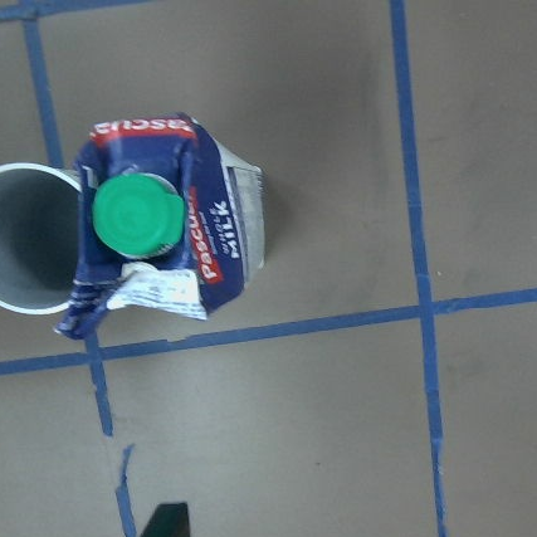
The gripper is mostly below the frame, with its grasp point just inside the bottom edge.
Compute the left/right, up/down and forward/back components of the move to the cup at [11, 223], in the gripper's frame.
Left by 209 millimeters; up by 89 millimeters; forward by 219 millimeters.
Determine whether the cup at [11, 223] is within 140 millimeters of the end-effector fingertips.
No.
